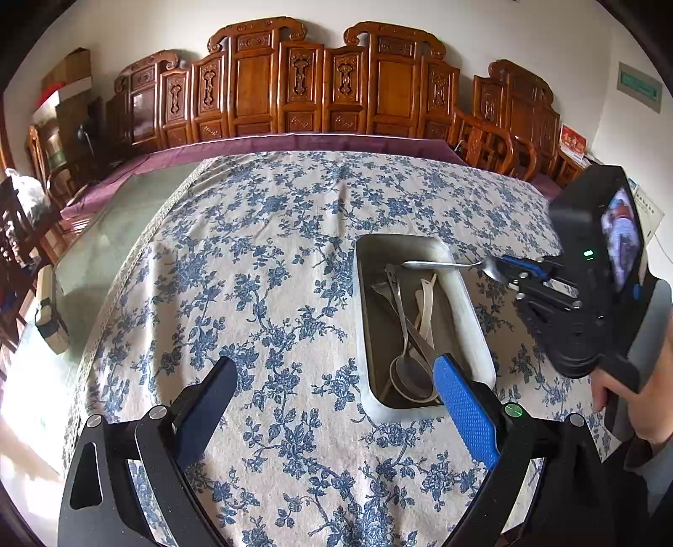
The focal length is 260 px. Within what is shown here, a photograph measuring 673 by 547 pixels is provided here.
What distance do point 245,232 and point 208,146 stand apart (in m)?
1.00

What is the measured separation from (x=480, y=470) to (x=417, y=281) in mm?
248

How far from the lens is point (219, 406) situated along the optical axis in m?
0.09

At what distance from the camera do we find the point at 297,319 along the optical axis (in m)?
0.29

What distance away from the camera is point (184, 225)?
40.8 cm

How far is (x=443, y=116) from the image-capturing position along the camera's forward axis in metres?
1.06

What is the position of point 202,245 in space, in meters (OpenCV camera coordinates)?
(-0.214, -0.065, 0.370)

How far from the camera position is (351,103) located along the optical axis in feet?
3.43

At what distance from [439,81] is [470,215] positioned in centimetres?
106.4

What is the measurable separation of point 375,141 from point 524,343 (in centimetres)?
106.4

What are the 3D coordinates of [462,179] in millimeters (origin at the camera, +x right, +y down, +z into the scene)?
(336, -283, 587)

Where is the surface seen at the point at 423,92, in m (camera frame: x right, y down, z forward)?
(0.444, -0.988, 0.988)

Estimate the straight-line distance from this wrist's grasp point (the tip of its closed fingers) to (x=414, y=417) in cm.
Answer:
12.9

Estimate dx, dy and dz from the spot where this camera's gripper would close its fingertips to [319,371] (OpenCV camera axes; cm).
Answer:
(-1.7, 5.1, 12.3)

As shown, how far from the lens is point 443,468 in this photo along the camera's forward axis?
185 millimetres

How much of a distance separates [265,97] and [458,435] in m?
1.44

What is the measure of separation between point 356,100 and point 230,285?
3.885 feet

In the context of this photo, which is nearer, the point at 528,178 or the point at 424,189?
the point at 424,189

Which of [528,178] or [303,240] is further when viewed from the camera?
[528,178]

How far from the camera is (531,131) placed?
40.39 inches

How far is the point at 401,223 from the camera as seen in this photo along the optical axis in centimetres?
42.5

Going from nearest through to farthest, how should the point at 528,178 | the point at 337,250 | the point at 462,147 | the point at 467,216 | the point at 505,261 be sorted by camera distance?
the point at 505,261, the point at 337,250, the point at 467,216, the point at 528,178, the point at 462,147

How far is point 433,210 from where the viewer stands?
0.46m

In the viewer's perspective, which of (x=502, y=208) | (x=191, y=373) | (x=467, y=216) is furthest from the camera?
(x=502, y=208)

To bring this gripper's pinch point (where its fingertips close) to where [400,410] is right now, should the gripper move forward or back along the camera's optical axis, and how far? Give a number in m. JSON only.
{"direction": "forward", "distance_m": 0.048}

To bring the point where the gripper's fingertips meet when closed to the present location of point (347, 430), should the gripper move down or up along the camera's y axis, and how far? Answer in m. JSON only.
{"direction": "down", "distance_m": 0.099}

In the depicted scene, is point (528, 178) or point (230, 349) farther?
point (528, 178)
